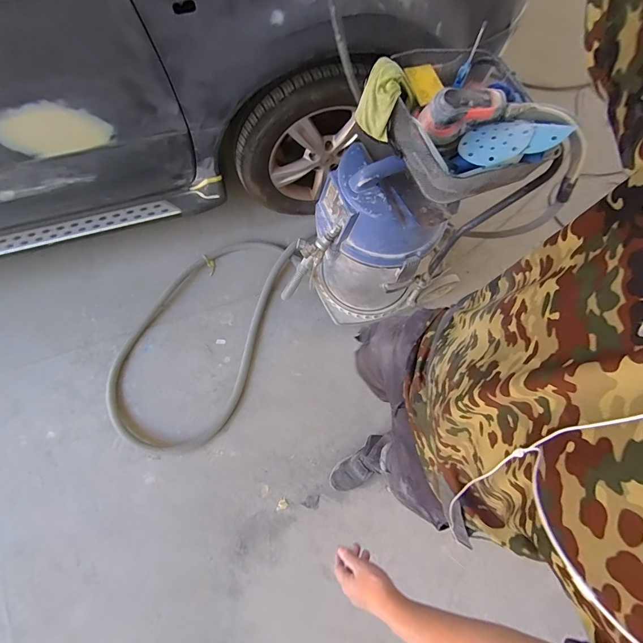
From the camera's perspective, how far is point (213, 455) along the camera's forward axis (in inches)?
52.25

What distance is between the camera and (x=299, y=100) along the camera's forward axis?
1.101 metres

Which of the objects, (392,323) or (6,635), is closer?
(392,323)

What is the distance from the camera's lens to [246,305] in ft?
4.876

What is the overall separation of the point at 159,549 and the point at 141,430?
41.4 cm

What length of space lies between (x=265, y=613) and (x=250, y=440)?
556 millimetres

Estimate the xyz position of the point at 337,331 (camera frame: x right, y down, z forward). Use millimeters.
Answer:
(63, 42, 1444)

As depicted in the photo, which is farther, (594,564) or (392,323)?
(392,323)

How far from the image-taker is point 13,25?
28.91 inches

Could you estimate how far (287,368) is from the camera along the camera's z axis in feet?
4.659

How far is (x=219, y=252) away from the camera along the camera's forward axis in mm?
1547

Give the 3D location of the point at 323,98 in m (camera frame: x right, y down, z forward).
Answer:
(0.006, -0.698, 1.115)

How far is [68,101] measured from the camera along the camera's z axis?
88.4cm

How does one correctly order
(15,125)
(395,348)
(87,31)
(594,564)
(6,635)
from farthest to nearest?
1. (6,635)
2. (15,125)
3. (87,31)
4. (395,348)
5. (594,564)

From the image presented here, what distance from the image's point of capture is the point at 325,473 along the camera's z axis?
131.3cm

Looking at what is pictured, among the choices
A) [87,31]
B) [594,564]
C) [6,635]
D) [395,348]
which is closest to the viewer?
[594,564]

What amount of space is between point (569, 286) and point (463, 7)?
1145mm

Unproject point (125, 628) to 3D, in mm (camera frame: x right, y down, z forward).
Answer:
(-642, 1003, 1165)

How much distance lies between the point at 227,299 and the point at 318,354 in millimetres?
480

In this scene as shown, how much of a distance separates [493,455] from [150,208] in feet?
4.506

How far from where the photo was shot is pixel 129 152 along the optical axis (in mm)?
1069

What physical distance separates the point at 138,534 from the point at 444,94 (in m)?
1.609

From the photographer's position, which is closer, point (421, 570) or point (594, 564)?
point (594, 564)
